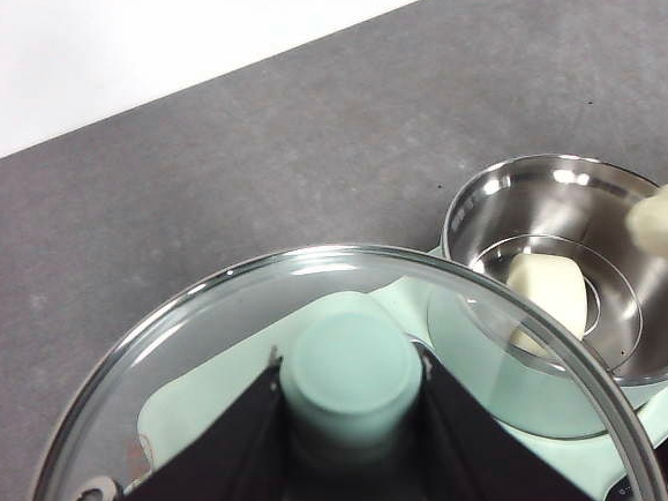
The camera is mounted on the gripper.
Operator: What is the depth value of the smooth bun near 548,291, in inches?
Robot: 11.9 inches
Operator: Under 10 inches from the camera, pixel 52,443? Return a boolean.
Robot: true
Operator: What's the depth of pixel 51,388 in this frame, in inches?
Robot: 15.9 inches
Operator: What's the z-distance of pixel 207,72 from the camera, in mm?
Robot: 626 millimeters
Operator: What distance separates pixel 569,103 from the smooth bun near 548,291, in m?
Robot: 0.372 meters
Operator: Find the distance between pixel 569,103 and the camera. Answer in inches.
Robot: 23.2 inches
